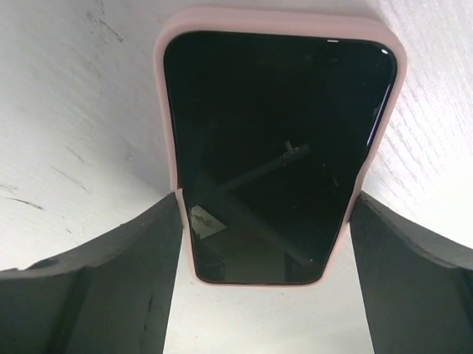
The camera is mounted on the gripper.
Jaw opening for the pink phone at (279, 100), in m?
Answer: 0.074
